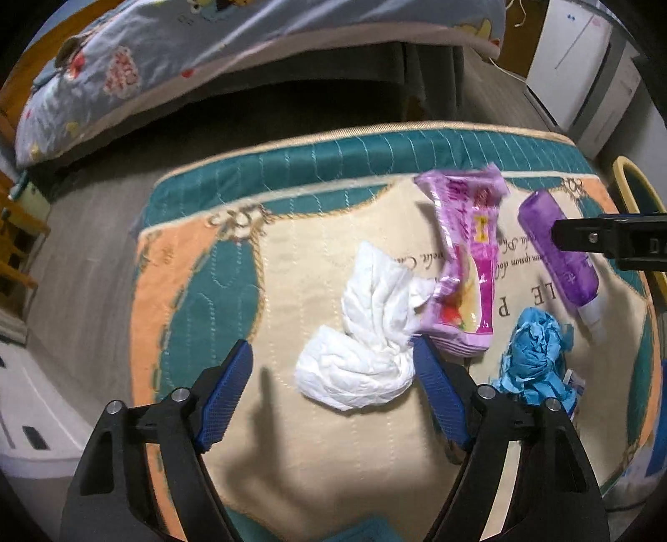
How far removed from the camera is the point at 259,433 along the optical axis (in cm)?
11.9

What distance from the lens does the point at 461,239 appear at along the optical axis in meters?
0.133

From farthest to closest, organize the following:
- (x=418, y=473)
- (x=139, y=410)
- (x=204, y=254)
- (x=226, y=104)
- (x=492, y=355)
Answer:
(x=226, y=104)
(x=204, y=254)
(x=492, y=355)
(x=418, y=473)
(x=139, y=410)

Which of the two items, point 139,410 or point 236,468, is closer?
point 139,410

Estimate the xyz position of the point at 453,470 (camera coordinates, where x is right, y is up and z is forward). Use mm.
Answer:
(70, -112, 105)

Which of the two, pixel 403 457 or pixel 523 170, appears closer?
pixel 403 457

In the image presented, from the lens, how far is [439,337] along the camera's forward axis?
4.77 inches

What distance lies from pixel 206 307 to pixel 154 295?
50 millimetres

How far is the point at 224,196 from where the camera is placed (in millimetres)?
177

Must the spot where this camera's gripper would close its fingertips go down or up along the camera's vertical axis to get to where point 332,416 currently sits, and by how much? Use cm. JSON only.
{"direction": "down", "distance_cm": 4.1}

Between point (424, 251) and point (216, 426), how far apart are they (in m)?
0.146

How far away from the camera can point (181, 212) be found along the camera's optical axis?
0.178 meters

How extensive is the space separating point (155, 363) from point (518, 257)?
26.3cm

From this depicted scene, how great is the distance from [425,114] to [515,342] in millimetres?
510

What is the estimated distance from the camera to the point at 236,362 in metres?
0.096

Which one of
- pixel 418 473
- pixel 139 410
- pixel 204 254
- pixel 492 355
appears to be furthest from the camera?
pixel 204 254

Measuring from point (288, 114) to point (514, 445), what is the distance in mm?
749

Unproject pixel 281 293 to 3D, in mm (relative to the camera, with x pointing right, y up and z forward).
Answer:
(-31, -11, 151)

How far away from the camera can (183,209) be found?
17.9cm

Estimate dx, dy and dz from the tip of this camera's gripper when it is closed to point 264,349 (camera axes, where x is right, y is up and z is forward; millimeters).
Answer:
(-39, -7, 8)

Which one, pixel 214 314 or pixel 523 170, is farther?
pixel 523 170

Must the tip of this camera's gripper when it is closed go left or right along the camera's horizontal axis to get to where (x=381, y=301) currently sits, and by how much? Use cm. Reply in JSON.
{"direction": "right", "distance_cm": 2.6}

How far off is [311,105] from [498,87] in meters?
0.789

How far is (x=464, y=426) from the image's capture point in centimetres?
6.2

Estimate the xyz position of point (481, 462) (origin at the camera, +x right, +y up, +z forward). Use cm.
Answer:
(3.7, -4.7, 4.3)

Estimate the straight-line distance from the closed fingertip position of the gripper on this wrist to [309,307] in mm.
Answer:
27

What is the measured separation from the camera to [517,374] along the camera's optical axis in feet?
0.366
